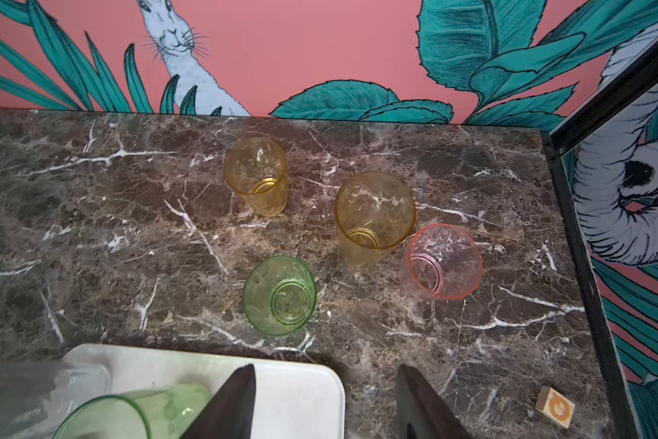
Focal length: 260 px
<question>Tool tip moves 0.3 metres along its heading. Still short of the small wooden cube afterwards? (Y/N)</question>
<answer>N.</answer>
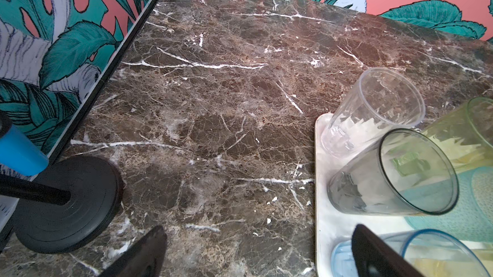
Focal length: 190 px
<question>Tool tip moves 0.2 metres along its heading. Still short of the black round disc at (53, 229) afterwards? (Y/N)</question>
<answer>N.</answer>
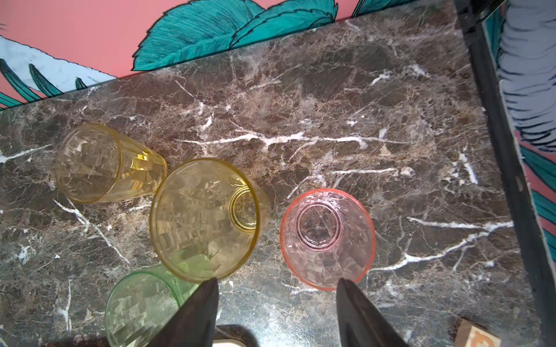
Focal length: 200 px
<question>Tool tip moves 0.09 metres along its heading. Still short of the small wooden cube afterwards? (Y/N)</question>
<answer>N.</answer>
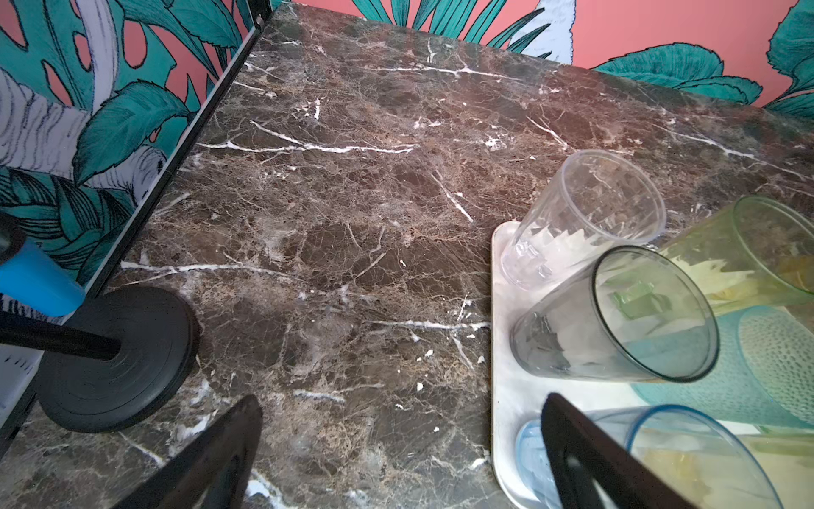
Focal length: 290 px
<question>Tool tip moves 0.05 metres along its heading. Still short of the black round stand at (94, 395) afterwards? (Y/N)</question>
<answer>Y.</answer>
